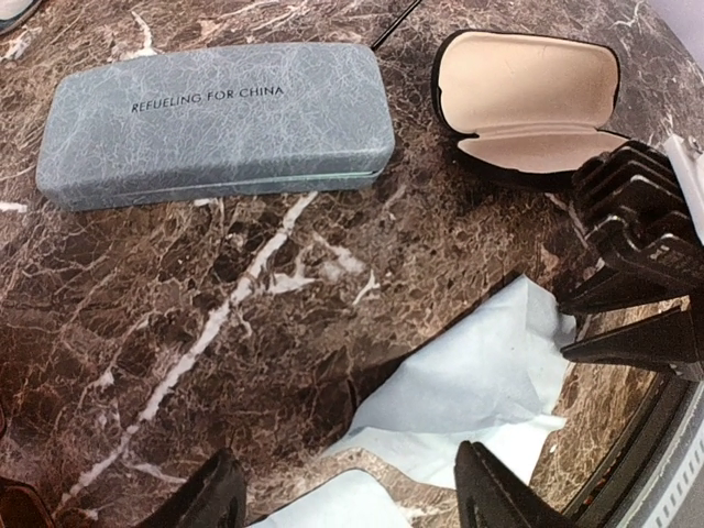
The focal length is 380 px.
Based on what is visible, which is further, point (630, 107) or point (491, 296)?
point (630, 107)

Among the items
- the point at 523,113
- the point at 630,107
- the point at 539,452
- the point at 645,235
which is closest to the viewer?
the point at 645,235

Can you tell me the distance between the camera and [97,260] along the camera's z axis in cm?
15.3

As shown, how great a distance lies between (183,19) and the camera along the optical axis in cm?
18.8

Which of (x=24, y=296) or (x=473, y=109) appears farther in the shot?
(x=473, y=109)

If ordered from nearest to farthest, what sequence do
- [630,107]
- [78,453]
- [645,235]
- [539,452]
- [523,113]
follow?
[645,235] → [78,453] → [539,452] → [523,113] → [630,107]

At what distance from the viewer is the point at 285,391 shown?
0.513 feet

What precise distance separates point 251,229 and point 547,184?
13.4 cm

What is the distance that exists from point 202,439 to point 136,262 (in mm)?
85

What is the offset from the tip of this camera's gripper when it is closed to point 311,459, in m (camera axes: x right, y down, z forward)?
(-0.016, 0.031, 0.059)

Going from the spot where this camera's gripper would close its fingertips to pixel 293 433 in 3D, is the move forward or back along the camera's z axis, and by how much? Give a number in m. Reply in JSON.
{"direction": "forward", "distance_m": 0.060}

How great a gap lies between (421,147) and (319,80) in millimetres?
69

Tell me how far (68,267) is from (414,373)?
6.67 inches

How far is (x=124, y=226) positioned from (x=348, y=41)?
164 millimetres

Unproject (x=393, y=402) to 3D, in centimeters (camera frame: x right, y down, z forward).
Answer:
(2.0, 5.4, 14.3)

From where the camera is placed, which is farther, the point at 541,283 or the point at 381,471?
the point at 541,283

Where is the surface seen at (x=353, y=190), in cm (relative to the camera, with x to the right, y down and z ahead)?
(0.5, -3.6, 18.1)

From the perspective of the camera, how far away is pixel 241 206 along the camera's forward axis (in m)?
0.170

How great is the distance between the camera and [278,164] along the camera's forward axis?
0.146m

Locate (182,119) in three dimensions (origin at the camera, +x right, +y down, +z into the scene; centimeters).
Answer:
(-6.6, -6.0, 13.8)

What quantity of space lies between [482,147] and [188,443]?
0.197 metres

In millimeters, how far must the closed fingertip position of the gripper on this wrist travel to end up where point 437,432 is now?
59

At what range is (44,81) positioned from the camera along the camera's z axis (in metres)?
0.165

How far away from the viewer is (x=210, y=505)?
0.065 meters

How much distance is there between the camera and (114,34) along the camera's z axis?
0.179 m

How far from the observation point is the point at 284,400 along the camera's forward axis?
155mm

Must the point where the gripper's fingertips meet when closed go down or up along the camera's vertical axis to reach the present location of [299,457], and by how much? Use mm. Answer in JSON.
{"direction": "down", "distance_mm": 30}
